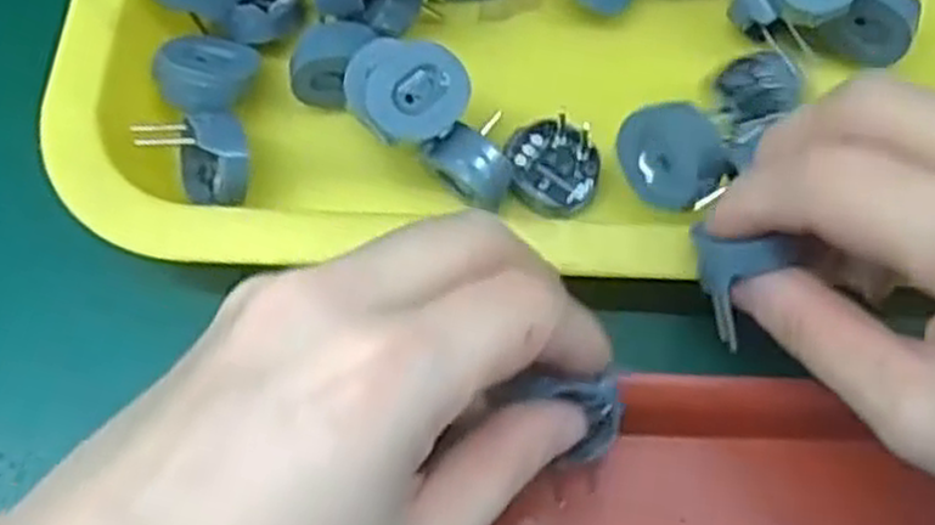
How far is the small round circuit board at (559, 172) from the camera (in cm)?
28.1
